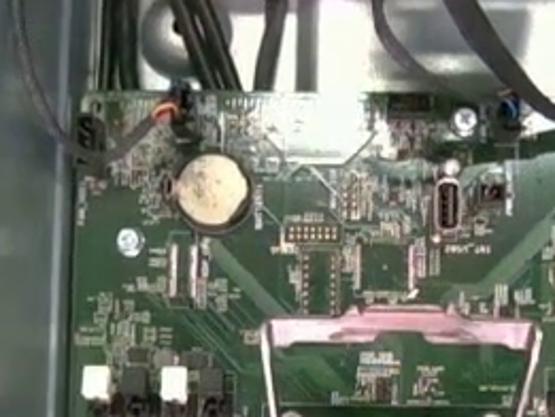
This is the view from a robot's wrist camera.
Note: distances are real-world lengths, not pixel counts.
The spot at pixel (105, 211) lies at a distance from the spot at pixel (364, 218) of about 7 cm.
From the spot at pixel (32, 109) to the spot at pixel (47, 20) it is 3 cm.
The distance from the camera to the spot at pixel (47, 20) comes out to 24 cm.
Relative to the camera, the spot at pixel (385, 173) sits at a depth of 25 cm.
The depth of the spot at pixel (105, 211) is 25 cm.
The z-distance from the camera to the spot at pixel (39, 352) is 23 cm.
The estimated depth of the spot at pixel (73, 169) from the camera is 25 cm.
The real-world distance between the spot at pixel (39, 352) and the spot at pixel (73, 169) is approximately 5 cm.
